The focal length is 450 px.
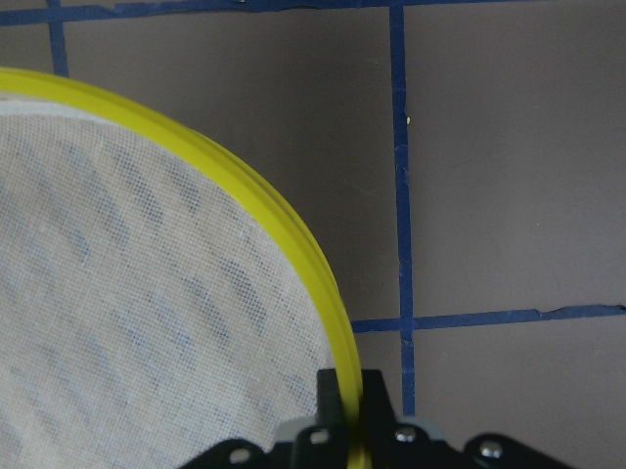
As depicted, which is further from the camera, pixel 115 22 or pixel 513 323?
pixel 513 323

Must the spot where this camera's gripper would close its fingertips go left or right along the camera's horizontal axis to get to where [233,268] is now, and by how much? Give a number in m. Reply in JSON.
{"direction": "left", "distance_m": 0.041}

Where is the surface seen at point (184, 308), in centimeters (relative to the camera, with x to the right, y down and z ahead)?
(-5.0, 2.8, 17.3)

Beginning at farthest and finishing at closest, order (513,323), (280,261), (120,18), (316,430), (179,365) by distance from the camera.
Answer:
(513,323)
(120,18)
(179,365)
(280,261)
(316,430)

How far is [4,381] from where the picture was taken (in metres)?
0.183

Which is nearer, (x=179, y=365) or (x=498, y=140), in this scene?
(x=179, y=365)

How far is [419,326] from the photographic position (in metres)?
0.353

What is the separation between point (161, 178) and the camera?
0.159 meters

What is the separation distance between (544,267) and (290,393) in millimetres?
261

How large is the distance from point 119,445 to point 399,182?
24.1cm

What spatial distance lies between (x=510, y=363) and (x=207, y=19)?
0.343 m

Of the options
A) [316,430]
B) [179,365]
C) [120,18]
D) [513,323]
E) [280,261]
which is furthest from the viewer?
[513,323]

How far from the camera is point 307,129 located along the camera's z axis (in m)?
0.327

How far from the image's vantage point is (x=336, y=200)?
0.335m

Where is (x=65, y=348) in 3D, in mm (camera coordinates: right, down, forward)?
(-102, 46, 185)

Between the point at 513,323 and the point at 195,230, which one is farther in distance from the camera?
the point at 513,323

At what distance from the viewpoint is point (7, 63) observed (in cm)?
31.1

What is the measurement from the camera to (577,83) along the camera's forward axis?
0.329 m

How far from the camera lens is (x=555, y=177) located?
33.9 cm

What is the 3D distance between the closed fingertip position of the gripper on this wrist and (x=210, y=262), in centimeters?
6.9

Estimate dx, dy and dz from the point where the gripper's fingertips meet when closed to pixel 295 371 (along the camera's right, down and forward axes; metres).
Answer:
(-0.019, -0.007, 0.007)

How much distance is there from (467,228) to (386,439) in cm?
25.5

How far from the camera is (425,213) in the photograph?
339 mm

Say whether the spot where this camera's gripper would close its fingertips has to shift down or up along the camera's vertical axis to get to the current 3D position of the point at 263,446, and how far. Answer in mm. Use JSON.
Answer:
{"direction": "down", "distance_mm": 24}

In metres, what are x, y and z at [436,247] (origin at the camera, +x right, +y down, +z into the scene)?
(0.092, 0.010, 0.344)

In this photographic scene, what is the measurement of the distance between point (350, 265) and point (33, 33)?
27.4 centimetres

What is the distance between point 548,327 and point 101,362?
1.053 feet
